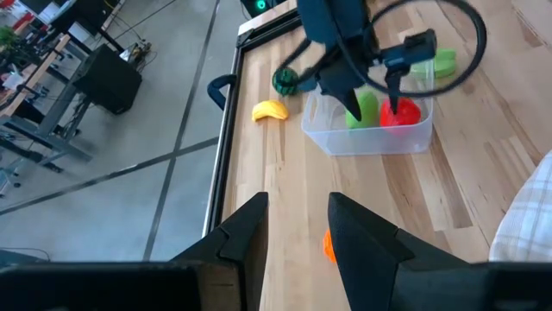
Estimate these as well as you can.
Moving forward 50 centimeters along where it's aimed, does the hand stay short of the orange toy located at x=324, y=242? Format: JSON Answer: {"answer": false}
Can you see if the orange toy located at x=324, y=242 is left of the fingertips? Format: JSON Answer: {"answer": false}
